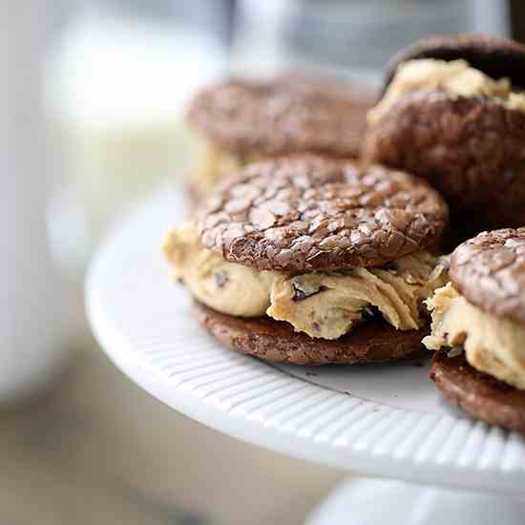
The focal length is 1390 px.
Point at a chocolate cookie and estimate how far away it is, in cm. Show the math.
Position in the image: (321, 215)
Edge pixels: (202, 219), (447, 213)
Size in the image = sqrt((447 - 202)^2 + (219 - 213)^2) = 245 px
Physical size ≈ 6.3 cm
Depth = focal length * physical size / size in the image = 1390 * 6.3 / 245 = 35.7 cm
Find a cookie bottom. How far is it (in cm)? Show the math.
Position in the image: (304, 346)
Edge pixels: (197, 319), (418, 349)
Size in the image = sqrt((418 - 197)^2 + (349 - 319)^2) = 223 px
Physical size ≈ 5.7 cm
Depth = focal length * physical size / size in the image = 1390 * 5.7 / 223 = 35.5 cm
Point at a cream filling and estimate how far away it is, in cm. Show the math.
Position in the image: (306, 290)
Edge pixels: (175, 275), (442, 284)
Size in the image = sqrt((442 - 175)^2 + (284 - 275)^2) = 267 px
Physical size ≈ 6.7 cm
Depth = focal length * physical size / size in the image = 1390 * 6.7 / 267 = 34.9 cm
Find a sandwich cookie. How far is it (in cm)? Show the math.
Position in the image: (313, 261)
Edge pixels: (170, 262), (437, 261)
Size in the image = sqrt((437 - 170)^2 + (262 - 261)^2) = 267 px
Physical size ≈ 6.8 cm
Depth = focal length * physical size / size in the image = 1390 * 6.8 / 267 = 35.4 cm
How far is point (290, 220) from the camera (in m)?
0.356
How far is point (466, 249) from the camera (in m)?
0.331
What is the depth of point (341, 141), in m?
0.440
